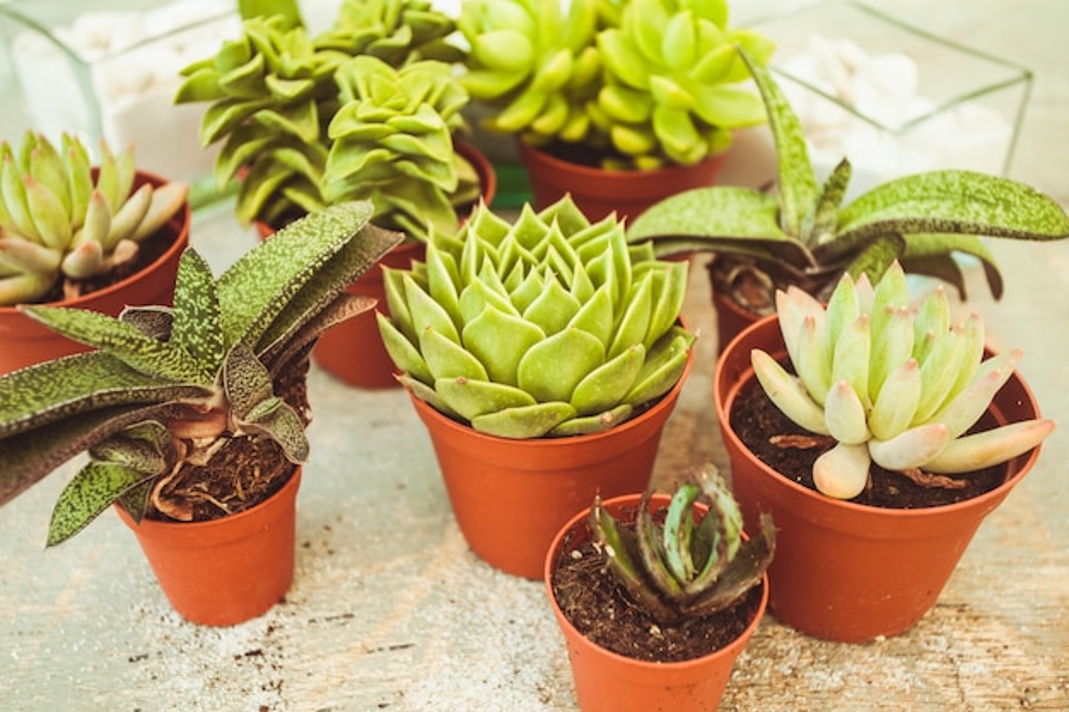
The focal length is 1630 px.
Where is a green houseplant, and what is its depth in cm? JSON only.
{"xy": [871, 448], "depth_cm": 44.1}
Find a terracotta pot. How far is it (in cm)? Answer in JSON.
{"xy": [854, 538], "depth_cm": 44.5}
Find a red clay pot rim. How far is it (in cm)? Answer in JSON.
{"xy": [852, 506], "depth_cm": 43.6}
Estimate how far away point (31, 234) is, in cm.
49.7
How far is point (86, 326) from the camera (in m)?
0.419
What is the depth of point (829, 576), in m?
0.460
